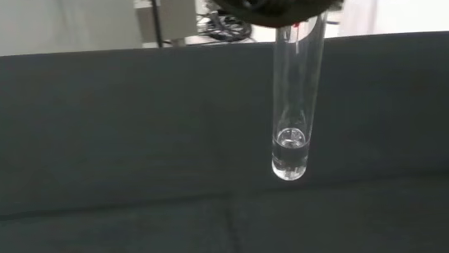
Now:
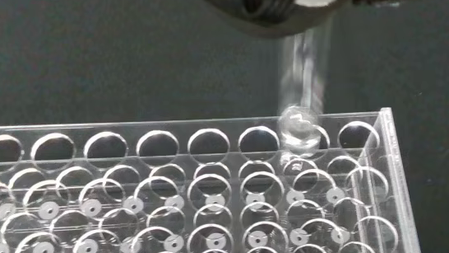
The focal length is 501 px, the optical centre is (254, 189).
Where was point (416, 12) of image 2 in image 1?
[292, 243]
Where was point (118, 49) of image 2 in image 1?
out of view
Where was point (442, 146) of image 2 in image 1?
out of view
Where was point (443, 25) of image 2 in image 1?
[313, 250]
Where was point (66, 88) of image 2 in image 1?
out of view
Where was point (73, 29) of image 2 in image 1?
out of view
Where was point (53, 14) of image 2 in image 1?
out of view
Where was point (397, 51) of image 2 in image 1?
out of view
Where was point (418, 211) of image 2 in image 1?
out of view
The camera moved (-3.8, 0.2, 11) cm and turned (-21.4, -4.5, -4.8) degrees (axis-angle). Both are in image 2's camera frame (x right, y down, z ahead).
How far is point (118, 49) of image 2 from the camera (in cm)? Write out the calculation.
Match in image 1: out of view, so can't triangulate
Depth by eye ≈ 35.0 cm
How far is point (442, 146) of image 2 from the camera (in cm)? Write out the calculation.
Match in image 1: out of view, so can't triangulate
Depth by eye ≈ 32.4 cm
